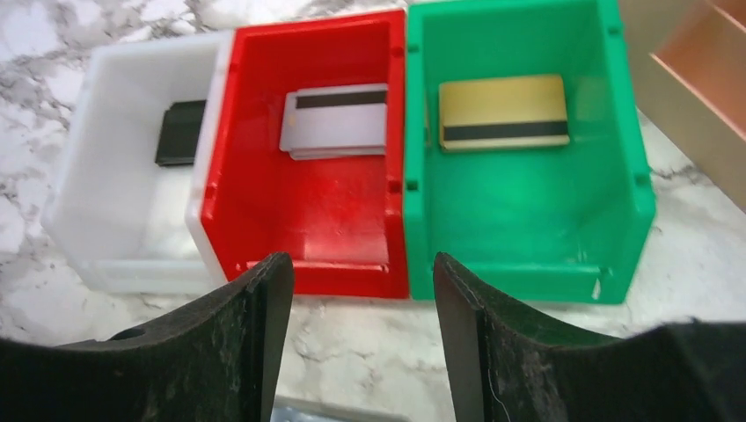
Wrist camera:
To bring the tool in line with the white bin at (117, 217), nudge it left.
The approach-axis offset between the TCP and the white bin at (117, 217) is 4 in.
